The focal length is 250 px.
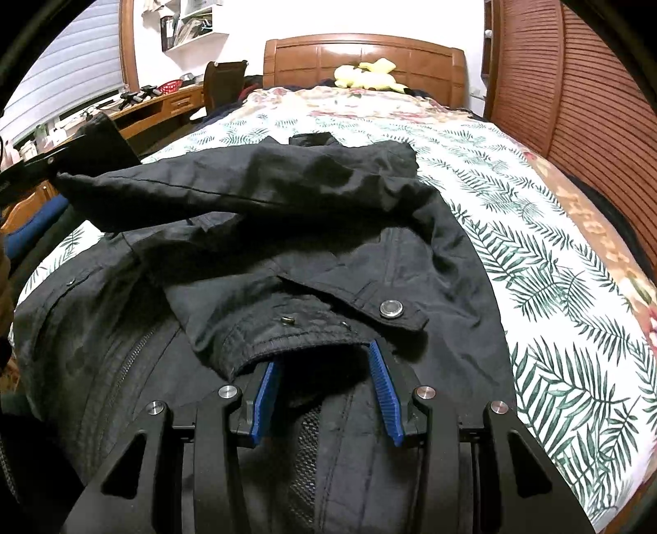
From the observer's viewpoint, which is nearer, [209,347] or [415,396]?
[415,396]

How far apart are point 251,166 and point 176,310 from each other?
124 mm

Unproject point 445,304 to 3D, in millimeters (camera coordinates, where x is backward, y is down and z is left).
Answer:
(-174, 15, -85)

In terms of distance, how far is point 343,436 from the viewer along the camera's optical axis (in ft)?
0.352

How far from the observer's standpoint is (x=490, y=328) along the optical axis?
15.6cm

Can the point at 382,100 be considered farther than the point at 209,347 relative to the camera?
Yes

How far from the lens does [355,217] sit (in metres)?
0.245

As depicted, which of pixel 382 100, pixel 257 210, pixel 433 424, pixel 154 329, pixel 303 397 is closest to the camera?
pixel 433 424

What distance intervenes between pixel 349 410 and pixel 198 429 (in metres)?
0.076

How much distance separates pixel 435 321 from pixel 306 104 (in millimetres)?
1240

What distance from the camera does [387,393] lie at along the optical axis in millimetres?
91

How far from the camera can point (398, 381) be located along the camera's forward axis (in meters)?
0.091

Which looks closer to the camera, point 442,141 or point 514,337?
point 514,337

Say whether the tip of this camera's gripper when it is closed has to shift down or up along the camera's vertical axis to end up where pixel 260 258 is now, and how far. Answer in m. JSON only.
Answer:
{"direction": "up", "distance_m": 0.056}

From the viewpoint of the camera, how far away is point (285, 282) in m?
0.173

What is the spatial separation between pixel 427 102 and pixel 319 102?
58.8 centimetres

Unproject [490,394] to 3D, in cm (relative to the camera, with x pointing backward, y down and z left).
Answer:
(-12.3, 6.6, -9.8)

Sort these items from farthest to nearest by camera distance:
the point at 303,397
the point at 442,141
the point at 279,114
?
the point at 279,114 → the point at 442,141 → the point at 303,397

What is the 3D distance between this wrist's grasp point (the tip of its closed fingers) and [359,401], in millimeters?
29

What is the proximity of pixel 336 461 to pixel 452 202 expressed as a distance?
0.339 meters

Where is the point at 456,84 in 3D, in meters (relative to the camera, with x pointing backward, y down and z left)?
(-1.095, -1.234, -0.802)

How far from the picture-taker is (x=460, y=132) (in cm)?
61.7

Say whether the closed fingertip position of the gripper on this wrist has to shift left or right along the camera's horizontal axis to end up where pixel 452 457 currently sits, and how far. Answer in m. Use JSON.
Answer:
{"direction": "right", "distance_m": 0.033}

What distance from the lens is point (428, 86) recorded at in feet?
3.766

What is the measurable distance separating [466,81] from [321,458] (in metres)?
1.881

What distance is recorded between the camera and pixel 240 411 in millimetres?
75

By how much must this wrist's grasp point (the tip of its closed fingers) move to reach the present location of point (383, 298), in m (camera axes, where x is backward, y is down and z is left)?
(-0.034, -0.027, -0.035)
